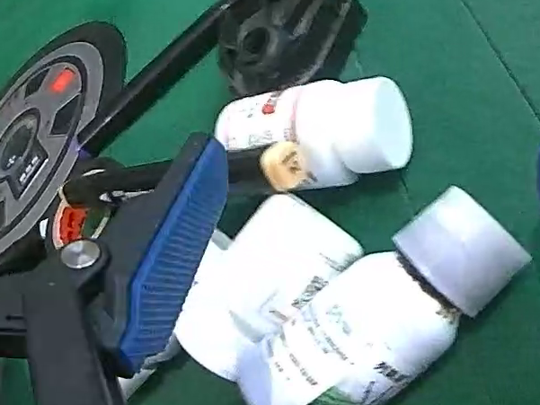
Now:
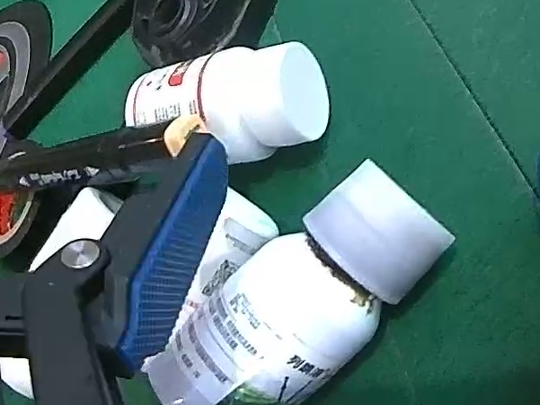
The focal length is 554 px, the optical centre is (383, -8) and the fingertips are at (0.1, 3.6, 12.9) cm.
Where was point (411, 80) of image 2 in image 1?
[489, 114]
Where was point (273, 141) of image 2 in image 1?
[361, 168]
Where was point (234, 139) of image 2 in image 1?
[324, 165]
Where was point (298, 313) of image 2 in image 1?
[387, 323]
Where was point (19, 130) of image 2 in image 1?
[94, 147]
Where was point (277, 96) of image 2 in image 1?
[368, 127]
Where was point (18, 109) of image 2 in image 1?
[93, 127]
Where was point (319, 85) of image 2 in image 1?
[404, 117]
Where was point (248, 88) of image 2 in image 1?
[339, 118]
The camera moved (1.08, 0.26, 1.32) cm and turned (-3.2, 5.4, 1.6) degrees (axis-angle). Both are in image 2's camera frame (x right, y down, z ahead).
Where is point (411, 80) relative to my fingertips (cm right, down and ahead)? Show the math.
Match in image 1: (489, 114)
Lens distortion: too large to triangulate
Depth by eye ≈ 16.9 cm
Right of the camera = (x − centre x) × depth / focal length = (411 − 383) × 16.9 / 554 = 0.9 cm
Down from the camera = (y − centre y) × depth / focal length = (80 − (-8)) × 16.9 / 554 = 2.7 cm
Offset = (right, down, depth) − fingertips = (0.9, 2.7, 16.9) − (0.1, 3.6, 12.9) = (0.8, -0.9, 4.0) cm
If I closed now, would that point be between the fingertips? no
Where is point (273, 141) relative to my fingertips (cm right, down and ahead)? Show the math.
Match in image 1: (361, 168)
Lens distortion: too large to triangulate
Depth by eye ≈ 14.8 cm
Right of the camera ≈ -3.1 cm
Down from the camera ≈ 4.1 cm
Offset = (right, down, depth) − fingertips = (-3.1, 4.1, 14.8) − (0.1, 3.6, 12.9) = (-3.2, 0.5, 1.9) cm
If I closed now, would that point be between the fingertips? no
